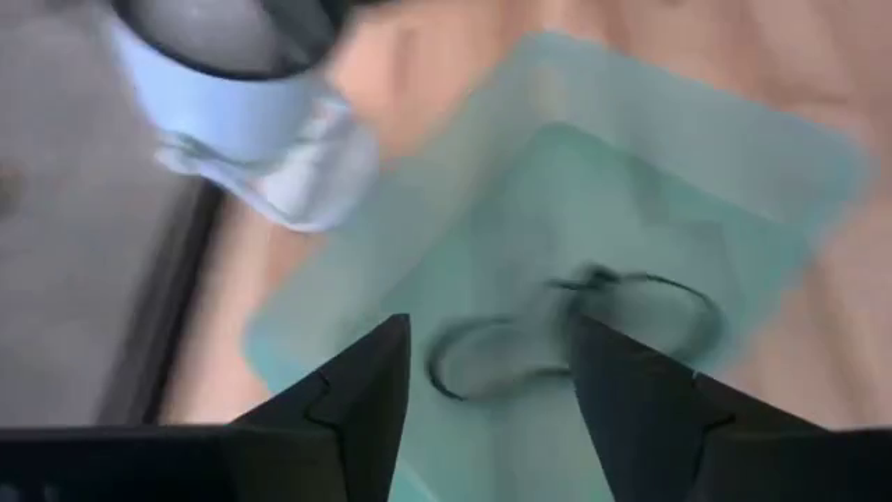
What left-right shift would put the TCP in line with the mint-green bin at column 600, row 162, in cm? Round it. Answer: 9 cm to the right
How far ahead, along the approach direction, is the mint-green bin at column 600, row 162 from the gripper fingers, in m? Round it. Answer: 0.20 m
